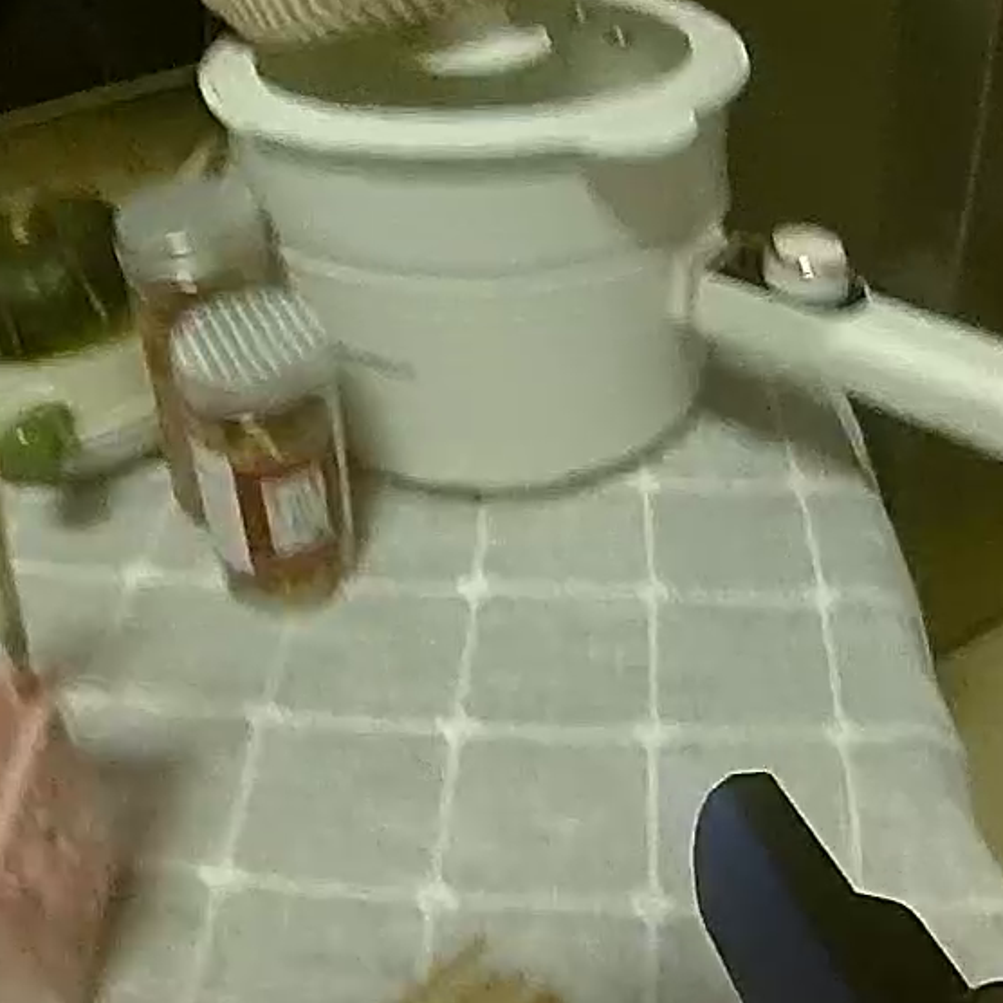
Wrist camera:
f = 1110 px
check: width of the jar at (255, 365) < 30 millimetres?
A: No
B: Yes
A
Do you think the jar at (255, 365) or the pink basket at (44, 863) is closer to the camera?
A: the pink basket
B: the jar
A
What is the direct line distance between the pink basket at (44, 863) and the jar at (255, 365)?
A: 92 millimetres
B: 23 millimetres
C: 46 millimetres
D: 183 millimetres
D
